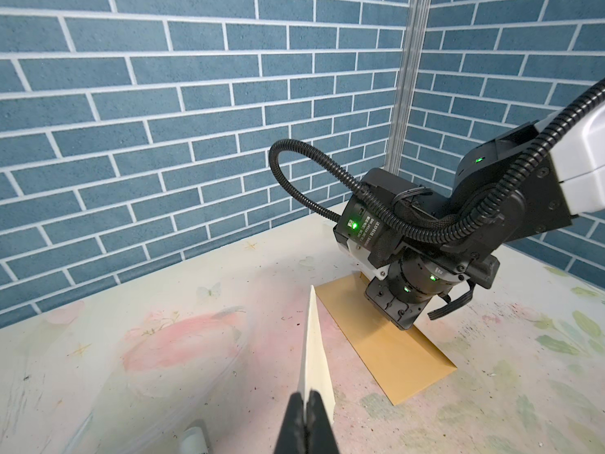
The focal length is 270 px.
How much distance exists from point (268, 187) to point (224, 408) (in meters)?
0.44

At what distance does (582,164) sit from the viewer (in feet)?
0.56

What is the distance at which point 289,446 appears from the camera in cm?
6.7

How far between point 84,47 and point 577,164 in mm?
552

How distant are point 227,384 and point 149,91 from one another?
1.418 ft

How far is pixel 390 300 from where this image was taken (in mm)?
332

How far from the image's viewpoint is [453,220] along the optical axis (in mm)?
218

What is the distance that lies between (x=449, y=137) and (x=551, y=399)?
569 millimetres

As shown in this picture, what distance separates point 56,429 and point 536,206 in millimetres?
521

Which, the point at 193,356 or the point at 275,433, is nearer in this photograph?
the point at 275,433

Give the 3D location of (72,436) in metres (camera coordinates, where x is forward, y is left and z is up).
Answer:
(0.301, 0.264, -0.225)

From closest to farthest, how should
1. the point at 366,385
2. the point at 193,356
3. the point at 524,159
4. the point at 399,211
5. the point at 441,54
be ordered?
the point at 524,159, the point at 399,211, the point at 366,385, the point at 193,356, the point at 441,54

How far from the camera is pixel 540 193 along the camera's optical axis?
185mm

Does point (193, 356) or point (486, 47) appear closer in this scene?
point (193, 356)

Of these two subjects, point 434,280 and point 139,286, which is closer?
point 434,280

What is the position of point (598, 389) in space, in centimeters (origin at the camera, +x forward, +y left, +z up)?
(34.6, -38.9, -19.9)

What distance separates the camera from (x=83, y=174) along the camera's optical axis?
44.3 centimetres

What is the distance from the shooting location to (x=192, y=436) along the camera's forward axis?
0.28m

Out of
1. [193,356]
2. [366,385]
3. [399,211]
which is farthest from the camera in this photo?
[193,356]

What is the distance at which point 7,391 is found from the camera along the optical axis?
0.35 metres

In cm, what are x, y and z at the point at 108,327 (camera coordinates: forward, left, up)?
(42.9, 30.8, -14.9)

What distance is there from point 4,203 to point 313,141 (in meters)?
0.56

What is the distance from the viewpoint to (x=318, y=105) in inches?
25.52
